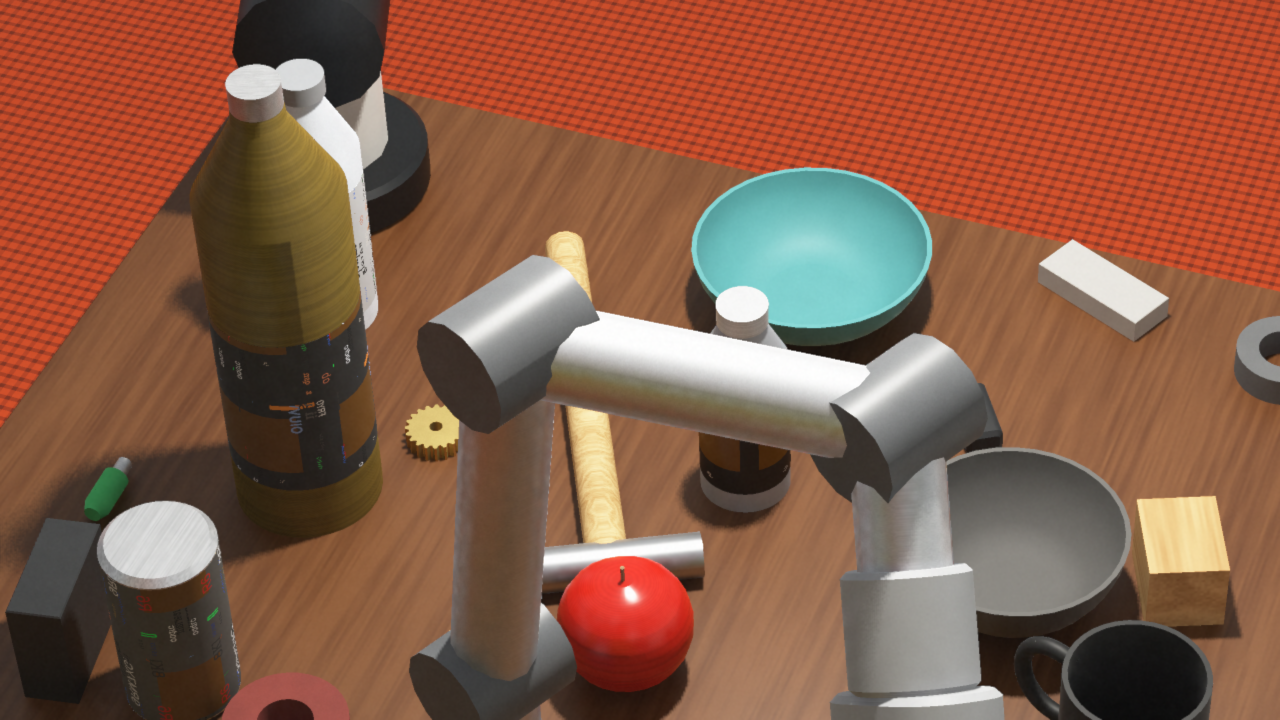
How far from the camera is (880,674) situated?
5.428ft

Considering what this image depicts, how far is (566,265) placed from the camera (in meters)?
2.219

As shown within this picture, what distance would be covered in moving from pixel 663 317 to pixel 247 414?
1.020 feet

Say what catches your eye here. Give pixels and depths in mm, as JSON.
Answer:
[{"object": "bottle", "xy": [286, 317], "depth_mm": 1969}, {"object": "can", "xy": [169, 611], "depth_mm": 1917}]

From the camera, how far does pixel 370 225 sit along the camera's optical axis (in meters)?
2.276

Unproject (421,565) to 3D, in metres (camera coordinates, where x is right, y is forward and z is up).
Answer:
(-0.128, 2.071, -0.120)

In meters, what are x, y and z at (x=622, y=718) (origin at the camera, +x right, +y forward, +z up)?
(-0.010, 1.981, -0.201)

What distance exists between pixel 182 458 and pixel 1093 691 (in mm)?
578

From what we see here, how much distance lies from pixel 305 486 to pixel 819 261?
15.15 inches

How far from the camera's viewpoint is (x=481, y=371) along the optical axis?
1.620 m

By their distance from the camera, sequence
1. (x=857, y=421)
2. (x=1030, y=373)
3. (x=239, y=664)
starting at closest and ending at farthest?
(x=857, y=421) → (x=239, y=664) → (x=1030, y=373)

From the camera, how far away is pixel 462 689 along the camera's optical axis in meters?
1.817

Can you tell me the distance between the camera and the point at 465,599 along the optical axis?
1.783 meters

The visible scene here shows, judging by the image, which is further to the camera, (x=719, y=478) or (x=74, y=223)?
(x=74, y=223)

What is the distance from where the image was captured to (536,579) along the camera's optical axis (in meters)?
1.777

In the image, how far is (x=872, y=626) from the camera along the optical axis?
1.656 meters

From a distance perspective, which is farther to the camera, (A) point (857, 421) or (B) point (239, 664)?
(B) point (239, 664)

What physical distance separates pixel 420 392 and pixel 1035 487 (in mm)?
388
